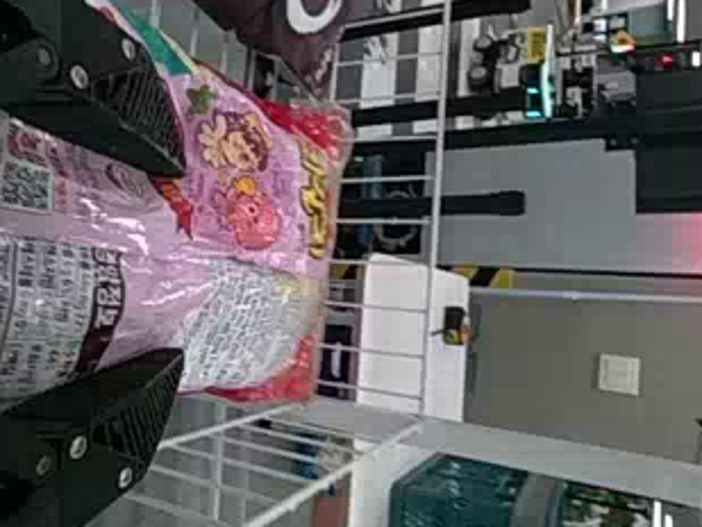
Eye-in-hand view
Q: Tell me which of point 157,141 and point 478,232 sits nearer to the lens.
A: Point 157,141
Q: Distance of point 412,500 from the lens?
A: 31.1 inches
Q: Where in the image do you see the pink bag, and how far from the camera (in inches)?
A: 141,203, 6.2 inches
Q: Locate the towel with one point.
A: I can't tell, because I don't see any towel.
